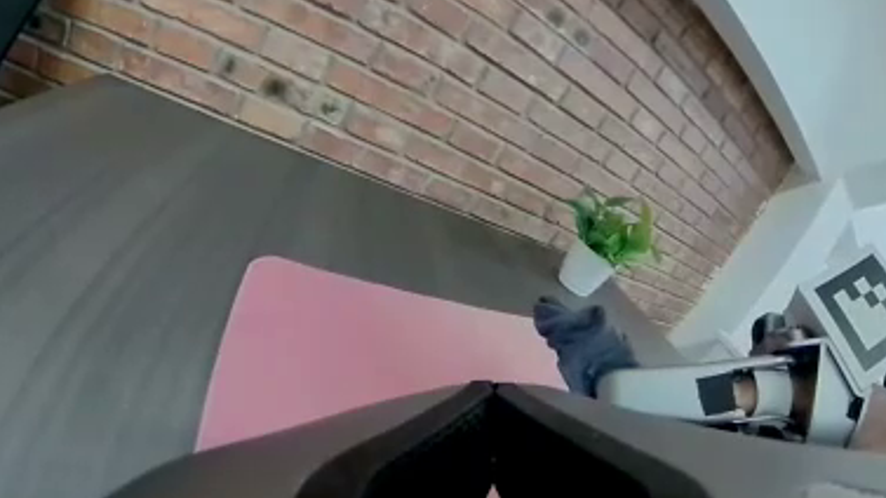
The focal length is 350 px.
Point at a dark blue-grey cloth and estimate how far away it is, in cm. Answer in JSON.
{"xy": [591, 348], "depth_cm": 20.7}
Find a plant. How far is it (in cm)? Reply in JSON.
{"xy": [616, 231], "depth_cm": 68.9}
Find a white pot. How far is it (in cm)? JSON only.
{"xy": [586, 268], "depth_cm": 67.9}
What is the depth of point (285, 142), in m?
0.57
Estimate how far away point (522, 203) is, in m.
0.80
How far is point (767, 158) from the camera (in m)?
1.05
